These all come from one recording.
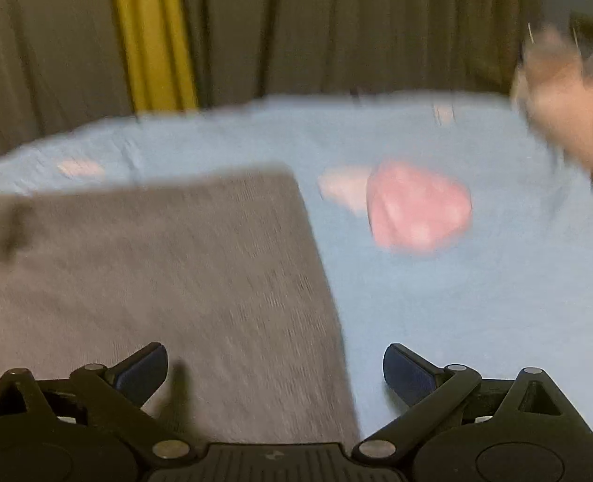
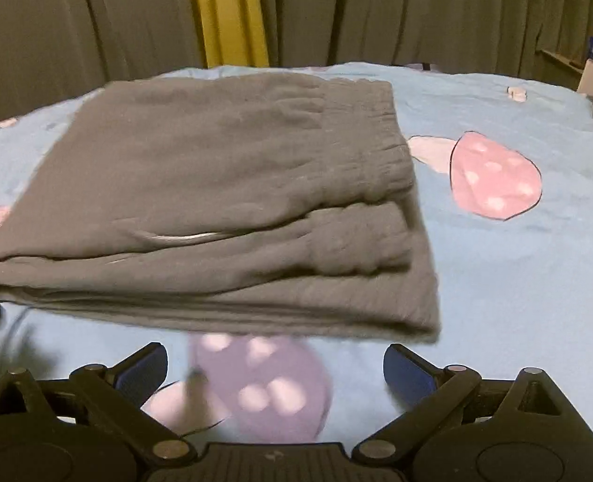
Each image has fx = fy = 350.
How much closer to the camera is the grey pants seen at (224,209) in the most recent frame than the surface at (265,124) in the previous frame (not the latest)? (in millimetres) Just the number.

226

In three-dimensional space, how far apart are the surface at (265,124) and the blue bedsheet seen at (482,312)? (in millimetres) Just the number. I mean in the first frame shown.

321

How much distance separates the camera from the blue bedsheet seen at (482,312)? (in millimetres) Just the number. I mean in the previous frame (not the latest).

185

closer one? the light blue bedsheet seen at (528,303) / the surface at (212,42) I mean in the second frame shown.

light blue bedsheet seen at (528,303)

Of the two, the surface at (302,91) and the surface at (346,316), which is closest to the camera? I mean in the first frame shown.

surface at (346,316)

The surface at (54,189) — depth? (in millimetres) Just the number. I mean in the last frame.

239

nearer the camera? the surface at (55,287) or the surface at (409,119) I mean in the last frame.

surface at (55,287)

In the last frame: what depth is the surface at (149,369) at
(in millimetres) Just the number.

105

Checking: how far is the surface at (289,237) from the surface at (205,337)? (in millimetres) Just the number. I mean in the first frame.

84

